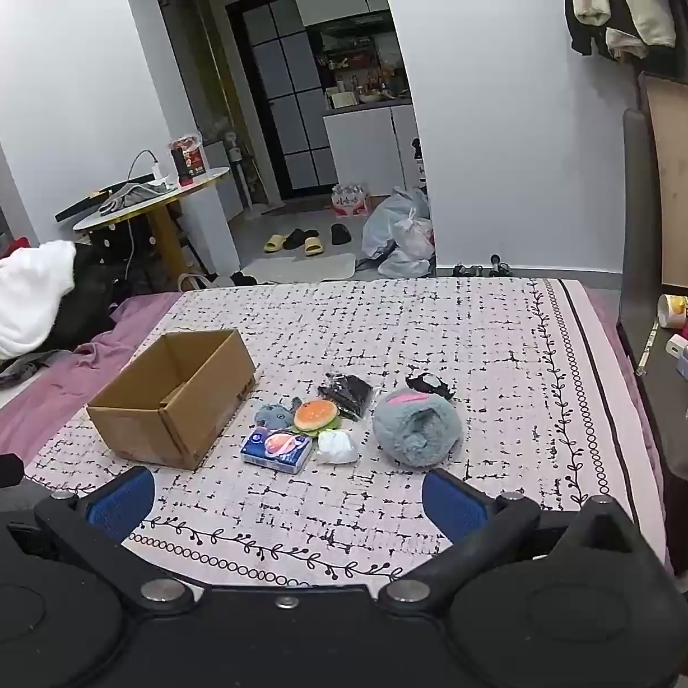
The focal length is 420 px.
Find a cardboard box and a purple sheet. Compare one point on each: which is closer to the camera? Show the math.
Cardboard box: at (161, 413), depth ≈ 45.4 cm
Purple sheet: at (21, 428), depth ≈ 70.9 cm
Depths: 45.4 < 70.9
Closer to the camera: cardboard box
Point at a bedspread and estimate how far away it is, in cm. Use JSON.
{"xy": [525, 355], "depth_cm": 53.3}
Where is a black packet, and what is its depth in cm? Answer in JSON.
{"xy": [351, 393], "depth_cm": 53.0}
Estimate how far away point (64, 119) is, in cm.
153.4
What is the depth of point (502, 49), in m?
1.00
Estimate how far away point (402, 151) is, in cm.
244.6
